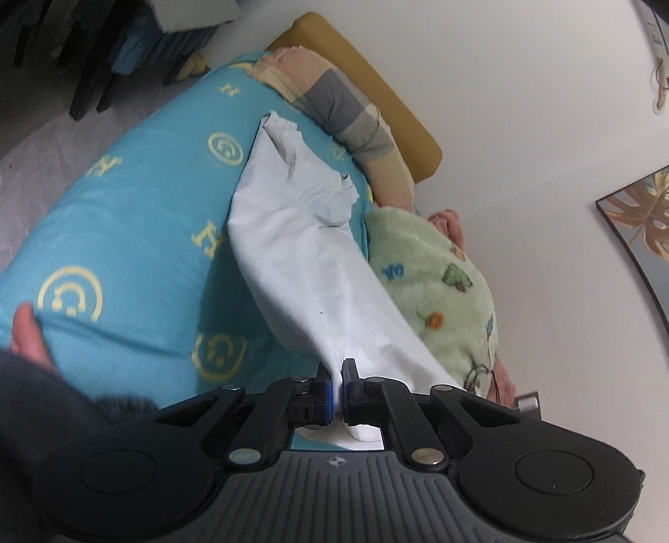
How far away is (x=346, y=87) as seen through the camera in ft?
2.510

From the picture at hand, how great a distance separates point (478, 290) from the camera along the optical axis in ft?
2.296

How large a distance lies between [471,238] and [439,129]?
527 millimetres

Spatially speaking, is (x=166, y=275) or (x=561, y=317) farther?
(x=561, y=317)

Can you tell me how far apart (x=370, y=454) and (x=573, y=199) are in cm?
148.2

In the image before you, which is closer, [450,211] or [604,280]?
[604,280]

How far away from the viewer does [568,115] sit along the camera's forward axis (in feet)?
3.057

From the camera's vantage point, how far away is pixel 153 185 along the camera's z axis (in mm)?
346

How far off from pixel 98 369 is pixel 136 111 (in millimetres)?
966

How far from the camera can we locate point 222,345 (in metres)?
0.355

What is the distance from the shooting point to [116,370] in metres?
0.244

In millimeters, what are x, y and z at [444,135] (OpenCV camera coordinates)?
(457, -672, 1160)

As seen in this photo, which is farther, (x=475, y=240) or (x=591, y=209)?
(x=475, y=240)

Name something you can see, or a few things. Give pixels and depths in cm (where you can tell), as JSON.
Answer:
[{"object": "white garment", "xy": [301, 251]}, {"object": "mustard headboard", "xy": [380, 102]}, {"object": "green fleece blanket", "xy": [435, 293], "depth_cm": 66.5}, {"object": "turquoise bed sheet", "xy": [138, 217], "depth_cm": 31.5}, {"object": "striped pillow", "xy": [351, 117], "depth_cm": 78.1}]

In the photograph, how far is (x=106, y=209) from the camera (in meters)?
0.284

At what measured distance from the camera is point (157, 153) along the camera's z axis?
36.7 cm

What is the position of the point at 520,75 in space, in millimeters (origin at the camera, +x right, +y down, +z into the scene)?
(743, -880, 872)

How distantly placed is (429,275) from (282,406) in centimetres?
64.8
